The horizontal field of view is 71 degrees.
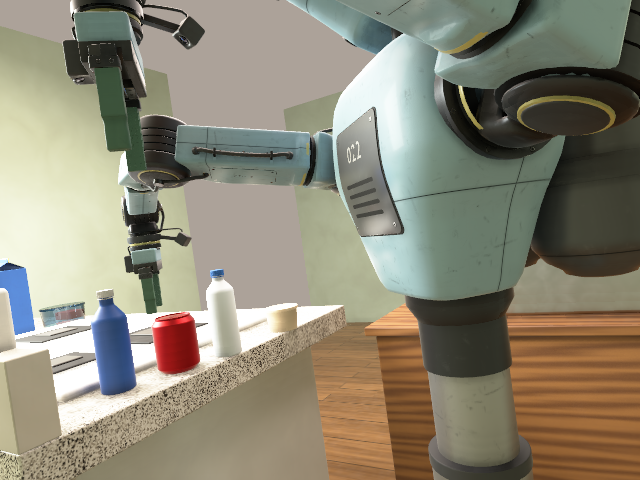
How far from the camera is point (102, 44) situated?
412mm

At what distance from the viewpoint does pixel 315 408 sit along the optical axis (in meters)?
1.612

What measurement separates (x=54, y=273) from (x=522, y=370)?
304.3 centimetres

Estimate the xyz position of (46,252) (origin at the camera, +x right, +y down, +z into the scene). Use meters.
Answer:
(-1.881, 0.086, 3.114)

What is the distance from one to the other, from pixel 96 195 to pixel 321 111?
10.093 feet

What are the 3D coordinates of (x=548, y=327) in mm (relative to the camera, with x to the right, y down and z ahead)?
(641, 246, 1271)

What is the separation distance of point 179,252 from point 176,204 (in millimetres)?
442

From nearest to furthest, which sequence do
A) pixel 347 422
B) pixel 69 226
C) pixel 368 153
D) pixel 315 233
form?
pixel 368 153
pixel 347 422
pixel 69 226
pixel 315 233

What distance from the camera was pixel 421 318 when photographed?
1.775 ft

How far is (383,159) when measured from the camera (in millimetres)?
460

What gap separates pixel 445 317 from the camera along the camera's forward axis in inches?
20.17

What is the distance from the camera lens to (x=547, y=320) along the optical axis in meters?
1.328

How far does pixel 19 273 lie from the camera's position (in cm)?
201.1

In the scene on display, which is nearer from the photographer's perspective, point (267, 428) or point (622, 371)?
point (622, 371)

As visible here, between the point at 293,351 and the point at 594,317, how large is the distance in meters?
0.873

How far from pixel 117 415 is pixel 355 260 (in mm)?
4840

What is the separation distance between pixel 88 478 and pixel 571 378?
4.021 feet

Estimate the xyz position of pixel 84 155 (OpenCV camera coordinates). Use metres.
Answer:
(-1.785, -0.640, 3.432)

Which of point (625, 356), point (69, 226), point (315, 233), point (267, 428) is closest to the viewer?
point (625, 356)

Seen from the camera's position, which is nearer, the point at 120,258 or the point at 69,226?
the point at 69,226

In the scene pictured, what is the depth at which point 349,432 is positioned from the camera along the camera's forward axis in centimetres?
267.3

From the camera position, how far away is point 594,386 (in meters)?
1.244

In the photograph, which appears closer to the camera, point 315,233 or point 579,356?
point 579,356
